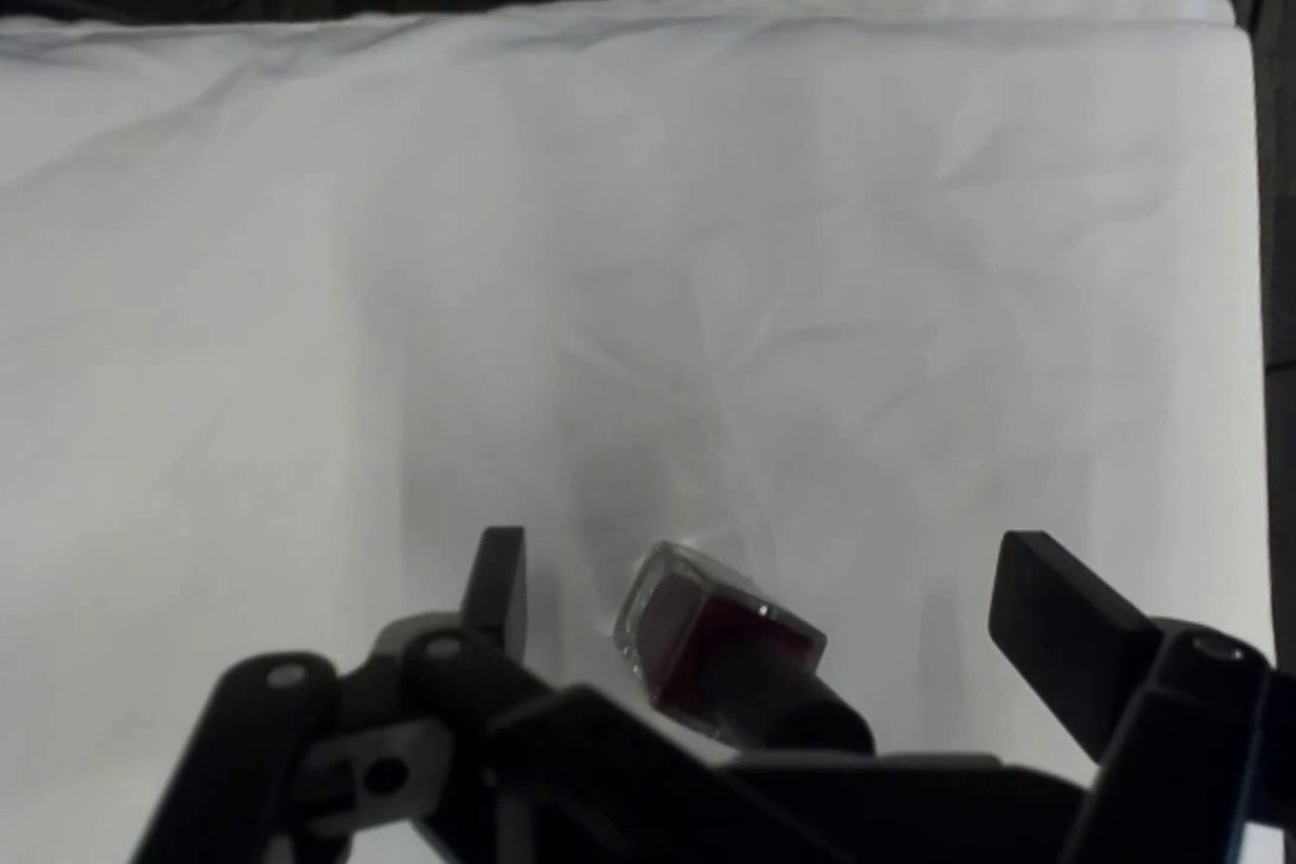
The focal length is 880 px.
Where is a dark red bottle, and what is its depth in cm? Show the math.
Location: (731, 647)
Edge pixels: (714, 738), (782, 609)
Span in the image = √((782 - 714)² + (738 - 609)²) = 146 px
Real span ≈ 2.8 cm
Depth = focal length × real span / span in the image = 880 × 2.8 / 146 = 16.9 cm
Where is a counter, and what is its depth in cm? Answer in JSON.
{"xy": [184, 299], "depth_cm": 18.6}
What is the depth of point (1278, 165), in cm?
122.7
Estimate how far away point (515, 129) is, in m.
0.193
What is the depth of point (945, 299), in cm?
20.9
